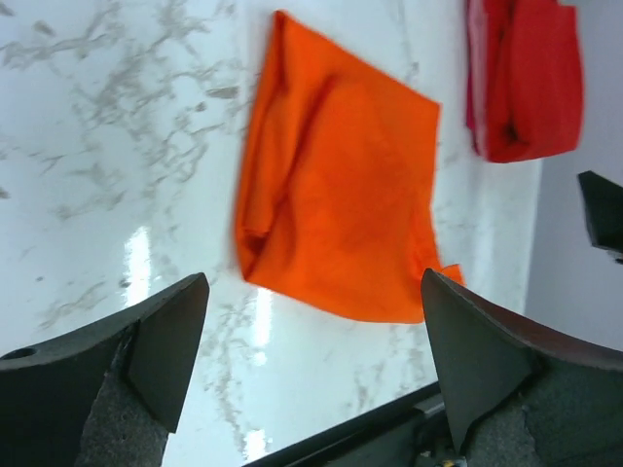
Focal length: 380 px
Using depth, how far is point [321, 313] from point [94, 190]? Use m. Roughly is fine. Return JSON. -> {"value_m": 0.22}
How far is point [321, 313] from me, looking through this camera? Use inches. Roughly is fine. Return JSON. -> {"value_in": 14}
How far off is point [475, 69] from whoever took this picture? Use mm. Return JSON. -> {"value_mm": 463}
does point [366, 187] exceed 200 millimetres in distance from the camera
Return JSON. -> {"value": true}
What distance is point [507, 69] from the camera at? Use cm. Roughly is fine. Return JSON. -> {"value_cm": 43}
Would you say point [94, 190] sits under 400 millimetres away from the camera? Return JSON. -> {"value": true}
